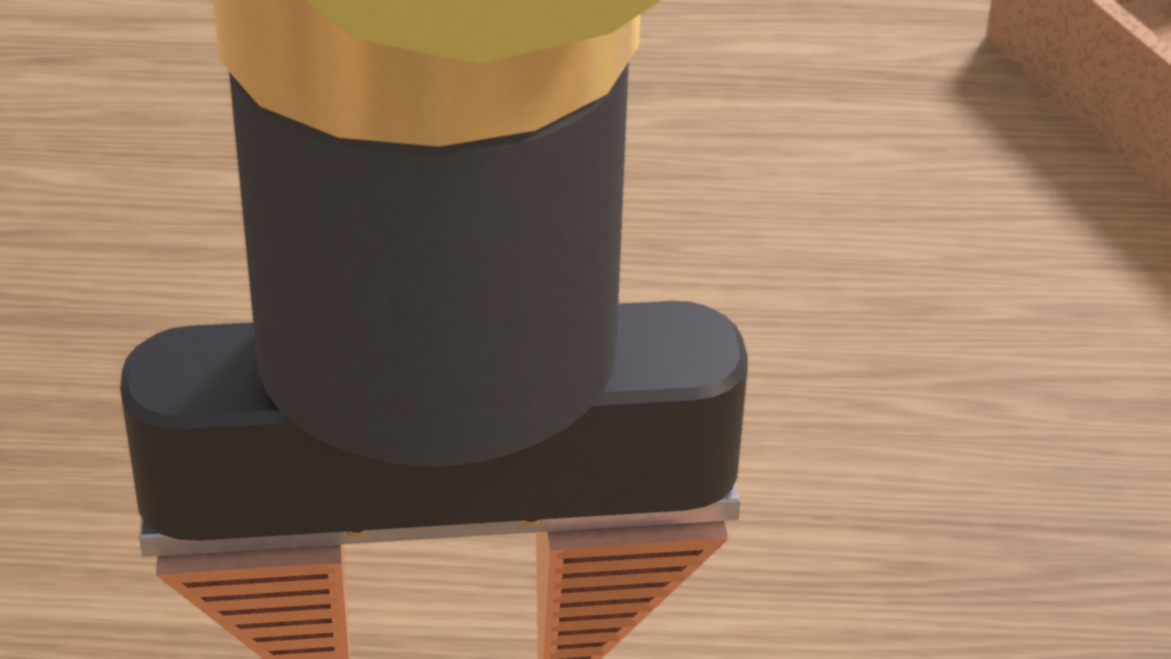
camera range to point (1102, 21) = 44.4 inches
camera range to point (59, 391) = 39.8 inches
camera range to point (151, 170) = 45.0 inches
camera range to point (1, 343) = 40.9 inches
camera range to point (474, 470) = 15.7 inches
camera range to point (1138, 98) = 44.1 inches
